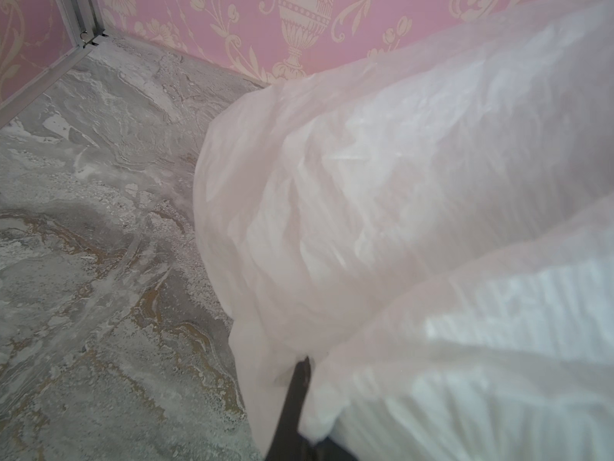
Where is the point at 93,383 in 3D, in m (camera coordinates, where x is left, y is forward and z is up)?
(0.153, 0.190, -0.102)

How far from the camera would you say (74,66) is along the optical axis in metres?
0.335

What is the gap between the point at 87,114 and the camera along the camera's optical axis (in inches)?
11.92

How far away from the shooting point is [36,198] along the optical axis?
0.241 m

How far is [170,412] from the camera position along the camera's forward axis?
194mm

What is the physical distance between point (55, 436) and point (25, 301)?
9.5cm

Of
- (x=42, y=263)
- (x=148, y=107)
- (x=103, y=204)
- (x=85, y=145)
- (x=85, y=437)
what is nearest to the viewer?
(x=85, y=437)

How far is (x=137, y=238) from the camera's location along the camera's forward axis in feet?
0.818

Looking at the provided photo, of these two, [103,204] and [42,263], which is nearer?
[42,263]

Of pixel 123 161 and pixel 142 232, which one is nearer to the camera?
pixel 142 232

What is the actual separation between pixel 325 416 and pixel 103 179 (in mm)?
310

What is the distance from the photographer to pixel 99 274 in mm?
225

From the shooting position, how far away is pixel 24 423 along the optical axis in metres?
0.171

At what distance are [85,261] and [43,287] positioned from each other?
0.030 m

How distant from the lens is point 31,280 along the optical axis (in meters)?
0.209

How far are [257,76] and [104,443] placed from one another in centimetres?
49.2

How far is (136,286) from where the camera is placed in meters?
0.229

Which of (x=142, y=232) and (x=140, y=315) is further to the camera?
(x=142, y=232)

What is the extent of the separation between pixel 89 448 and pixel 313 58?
509mm

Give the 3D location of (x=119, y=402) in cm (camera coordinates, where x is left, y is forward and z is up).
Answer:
(13.3, 18.9, -11.5)

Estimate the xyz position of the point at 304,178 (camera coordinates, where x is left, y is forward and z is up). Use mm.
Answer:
(1, 91, 17)

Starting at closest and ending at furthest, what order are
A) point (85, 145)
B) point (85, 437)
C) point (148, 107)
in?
point (85, 437), point (85, 145), point (148, 107)

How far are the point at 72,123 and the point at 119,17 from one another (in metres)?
0.245
